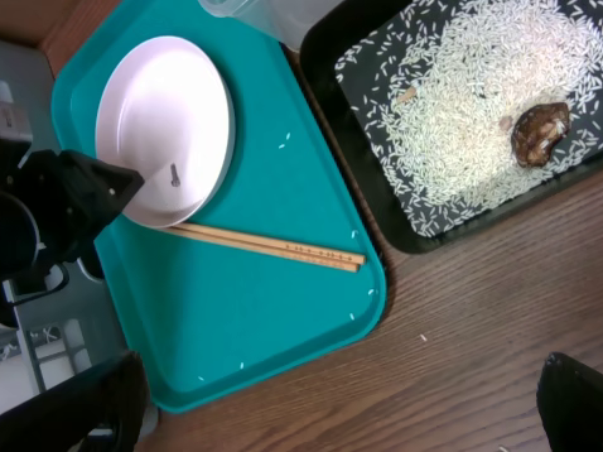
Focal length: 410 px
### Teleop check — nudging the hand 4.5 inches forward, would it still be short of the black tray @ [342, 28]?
Yes.

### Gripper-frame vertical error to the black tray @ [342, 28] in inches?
Approximately 3.0 inches up.

